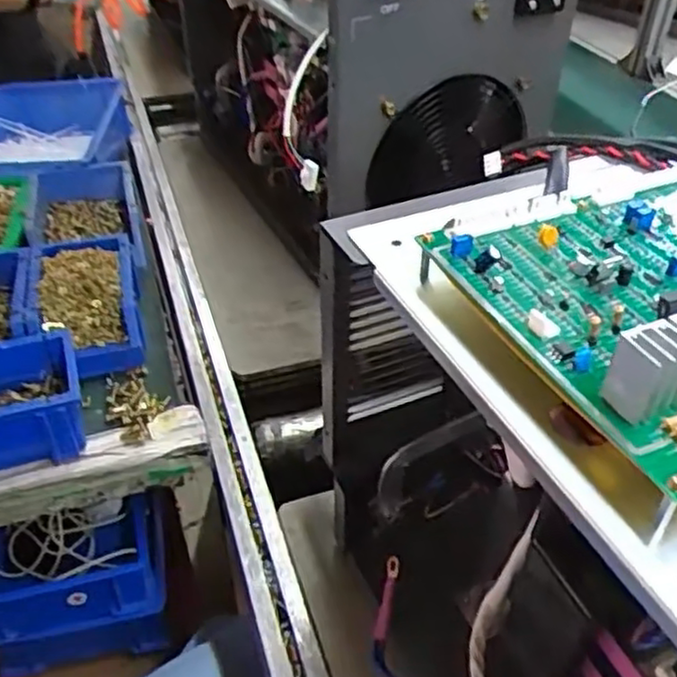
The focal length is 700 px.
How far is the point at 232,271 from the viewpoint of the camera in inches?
35.77

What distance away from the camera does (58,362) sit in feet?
2.09

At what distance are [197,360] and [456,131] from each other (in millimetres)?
376

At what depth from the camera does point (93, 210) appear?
873 mm

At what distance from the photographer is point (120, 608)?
762 millimetres

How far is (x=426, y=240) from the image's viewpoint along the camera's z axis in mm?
354

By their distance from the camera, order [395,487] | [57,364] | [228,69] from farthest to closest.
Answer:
[228,69] → [57,364] → [395,487]

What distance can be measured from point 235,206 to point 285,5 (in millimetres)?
333

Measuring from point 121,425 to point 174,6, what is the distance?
1137 millimetres

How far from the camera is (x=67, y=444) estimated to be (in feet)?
1.97

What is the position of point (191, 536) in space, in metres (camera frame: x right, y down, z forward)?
(-0.146, 0.196, 0.698)

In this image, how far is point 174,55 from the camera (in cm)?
147.9

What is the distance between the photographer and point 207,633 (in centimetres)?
67.7

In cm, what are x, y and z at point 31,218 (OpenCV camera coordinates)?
(-34.4, -13.4, 78.8)

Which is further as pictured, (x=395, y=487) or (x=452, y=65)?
(x=452, y=65)

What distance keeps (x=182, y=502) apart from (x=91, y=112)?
72.2cm

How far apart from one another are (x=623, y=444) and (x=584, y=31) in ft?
4.59

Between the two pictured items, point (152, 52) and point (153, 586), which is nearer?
point (153, 586)

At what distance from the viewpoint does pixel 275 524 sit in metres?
0.60

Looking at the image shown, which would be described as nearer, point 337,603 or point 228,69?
point 337,603

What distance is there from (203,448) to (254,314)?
236mm

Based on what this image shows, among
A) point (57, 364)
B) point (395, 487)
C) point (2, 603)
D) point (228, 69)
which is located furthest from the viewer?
point (228, 69)

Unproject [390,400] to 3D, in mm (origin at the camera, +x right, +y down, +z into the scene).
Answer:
(37, 44, 508)
